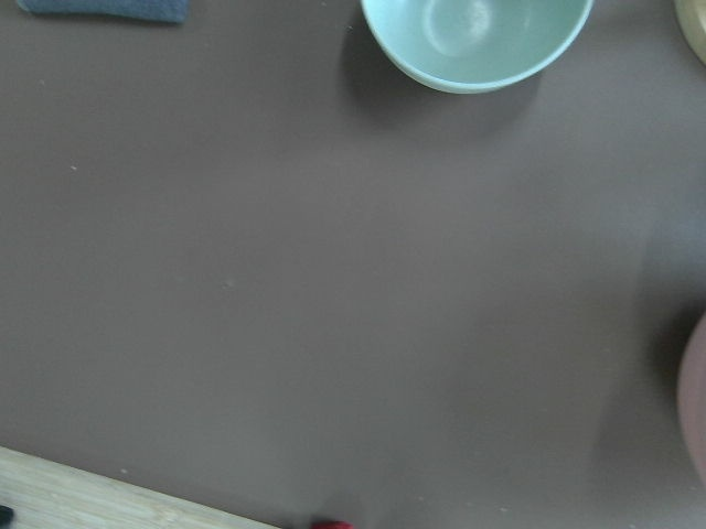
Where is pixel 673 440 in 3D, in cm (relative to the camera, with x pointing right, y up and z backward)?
(21.1, -11.7, -33.6)

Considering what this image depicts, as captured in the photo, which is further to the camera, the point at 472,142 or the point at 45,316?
the point at 45,316

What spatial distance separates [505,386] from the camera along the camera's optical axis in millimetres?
344

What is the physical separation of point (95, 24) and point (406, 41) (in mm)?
225

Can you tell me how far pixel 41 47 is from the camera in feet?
1.21

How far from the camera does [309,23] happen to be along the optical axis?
0.35 meters

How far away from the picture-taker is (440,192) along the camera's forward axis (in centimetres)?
34.7

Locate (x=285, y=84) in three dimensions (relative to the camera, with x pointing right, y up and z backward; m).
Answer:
(-0.048, 0.124, -0.355)

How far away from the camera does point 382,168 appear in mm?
350

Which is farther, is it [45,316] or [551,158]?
[45,316]

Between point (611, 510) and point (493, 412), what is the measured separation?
0.330ft

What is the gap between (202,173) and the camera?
361 mm

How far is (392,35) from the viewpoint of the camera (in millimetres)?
314

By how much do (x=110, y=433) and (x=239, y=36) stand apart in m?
0.30

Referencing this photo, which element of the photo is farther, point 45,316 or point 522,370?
point 45,316

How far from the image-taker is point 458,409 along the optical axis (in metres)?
0.35

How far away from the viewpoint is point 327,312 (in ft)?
1.16

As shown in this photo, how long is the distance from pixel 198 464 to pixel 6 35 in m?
0.34

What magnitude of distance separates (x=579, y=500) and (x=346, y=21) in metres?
0.36

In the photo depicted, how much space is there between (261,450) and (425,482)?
115 mm

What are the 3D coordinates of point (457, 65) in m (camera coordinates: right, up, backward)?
(0.068, 0.130, -0.335)
